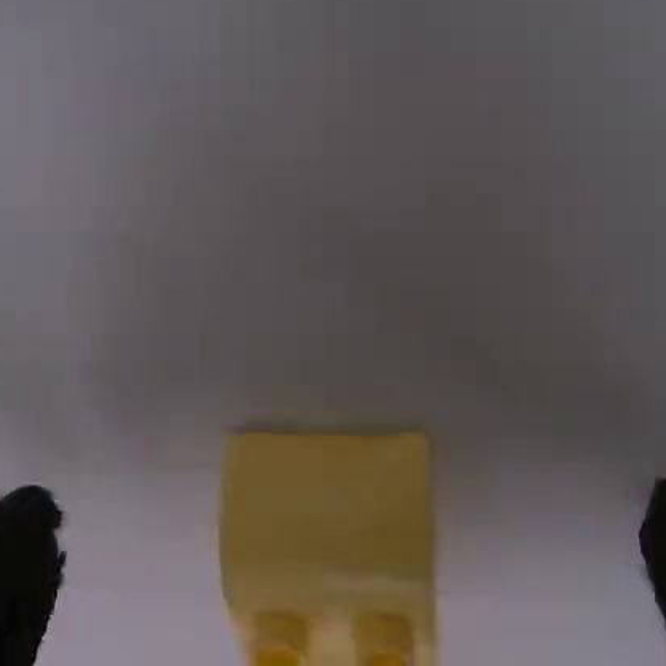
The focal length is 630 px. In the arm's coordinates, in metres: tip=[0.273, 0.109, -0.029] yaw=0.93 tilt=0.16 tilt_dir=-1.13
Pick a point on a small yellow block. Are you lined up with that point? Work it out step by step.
Small yellow block: pixel (328, 515)
Spot straight below the gripper: (354, 519)
Gap right in the image ≈ -0.004 m
Gap up in the image ≈ 0.002 m
Image right, in the arm's axes = (cos(yaw), sin(yaw)) = (cos(0.93), sin(0.93)) = (0.598, 0.802)
Image up, in the arm's axes = (-sin(yaw), cos(yaw)) = (-0.802, 0.598)
Move = gap right × image right + gap up × image up = -0.004 × (0.598, 0.802) + 0.002 × (-0.802, 0.598) = (-0.004, -0.002) m
Goal = tip + move = (0.273, 0.109) + (-0.004, -0.002) = (0.269, 0.107) m
Distance to move = √((-0.004)² + (-0.002)²) = 0.004 m
Lined up (within 0.02 m)? 0.004 < 0.02, so yes
